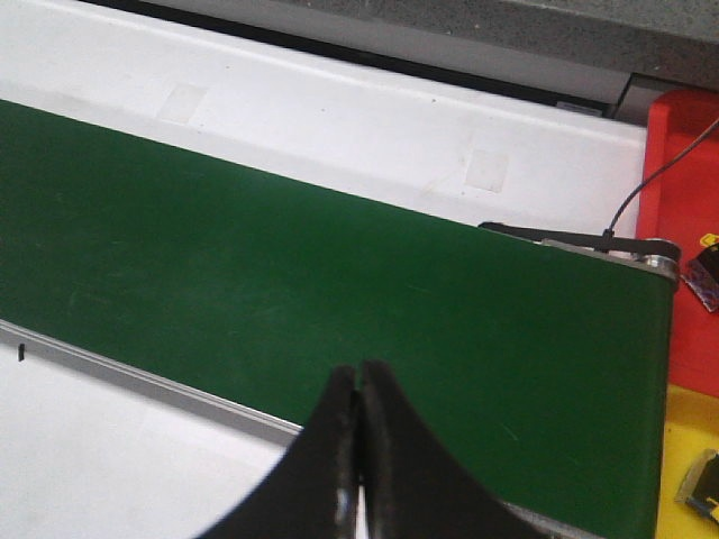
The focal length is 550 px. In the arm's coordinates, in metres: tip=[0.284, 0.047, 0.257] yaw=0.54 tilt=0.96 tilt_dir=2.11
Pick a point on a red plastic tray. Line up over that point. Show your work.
Red plastic tray: at (680, 204)
Where the gripper would land: (375, 533)
Offset right in the image ≈ 0.238 m
Offset up in the image ≈ 0.228 m
Image right, in the arm's axes = (cos(yaw), sin(yaw)) = (cos(0.54), sin(0.54)) = (0.858, 0.514)
Image up, in the arm's axes = (-sin(yaw), cos(yaw)) = (-0.514, 0.858)
Move = offset right * image right + offset up * image up = 0.238 * (0.858, 0.514) + 0.228 * (-0.514, 0.858) = (0.087, 0.318) m
Target = tip + move = (0.284, 0.047) + (0.087, 0.318) = (0.371, 0.365) m
Distance to move = sqrt(0.087^2 + 0.318^2) = 0.330 m
Lined up to begin with (within 0.02 m)? 0.330 >= 0.02, so no
